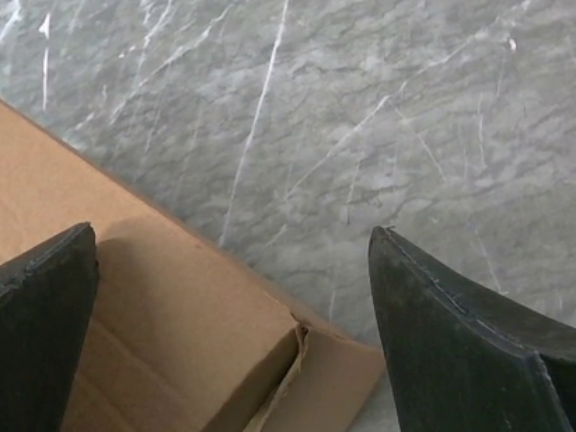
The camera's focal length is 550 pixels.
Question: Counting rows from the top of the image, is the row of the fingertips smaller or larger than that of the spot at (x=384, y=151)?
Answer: larger

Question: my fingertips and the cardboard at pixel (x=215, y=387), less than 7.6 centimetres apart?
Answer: yes

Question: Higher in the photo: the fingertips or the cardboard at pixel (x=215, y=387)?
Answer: the fingertips

